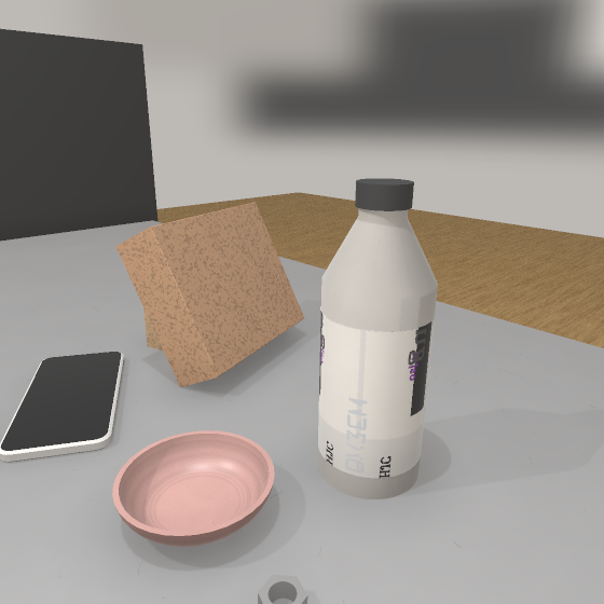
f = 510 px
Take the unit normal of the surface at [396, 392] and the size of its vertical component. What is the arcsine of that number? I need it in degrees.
0°
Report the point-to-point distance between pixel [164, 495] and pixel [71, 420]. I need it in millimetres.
108 mm
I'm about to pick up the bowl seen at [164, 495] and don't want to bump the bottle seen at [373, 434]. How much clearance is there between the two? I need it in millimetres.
33 mm
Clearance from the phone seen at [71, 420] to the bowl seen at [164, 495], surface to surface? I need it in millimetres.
50 mm
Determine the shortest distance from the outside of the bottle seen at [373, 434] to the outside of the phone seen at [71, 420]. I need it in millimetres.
140 mm
